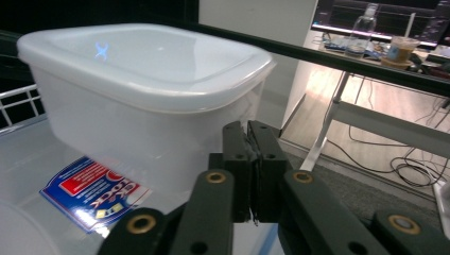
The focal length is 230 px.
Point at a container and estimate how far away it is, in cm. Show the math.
Location: (403, 45)
Opposite edges: (399, 62), (406, 38)
Apparent size = √((406 − 399)² + (62 − 38)²) = 25 px
True size ≈ 9.3 cm
Depth = focal length × true size / apparent size = 230 × 9.3 / 25 = 85.6 cm
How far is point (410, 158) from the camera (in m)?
1.668
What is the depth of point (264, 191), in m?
0.080
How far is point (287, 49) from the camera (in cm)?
86.3
